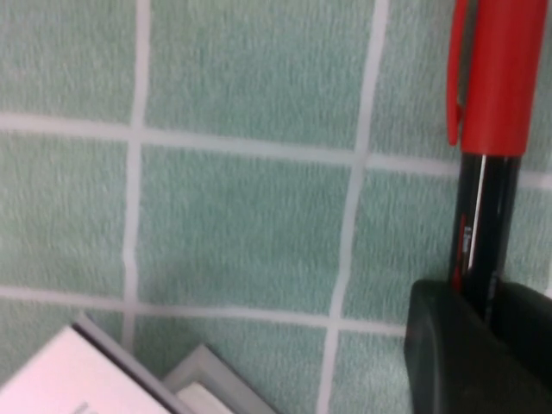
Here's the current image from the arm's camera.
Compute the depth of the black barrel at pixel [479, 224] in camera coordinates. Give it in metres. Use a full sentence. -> The range from the camera to the black barrel at pixel [479, 224] is 0.103 metres.
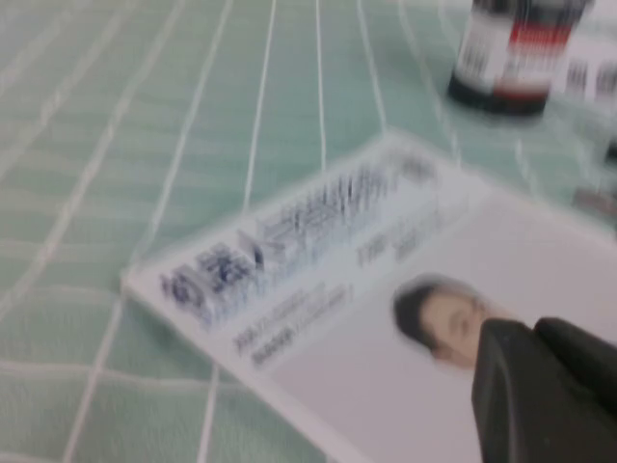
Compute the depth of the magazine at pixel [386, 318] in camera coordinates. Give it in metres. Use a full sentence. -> The range from the camera to the magazine at pixel [386, 318] is 0.253 metres.
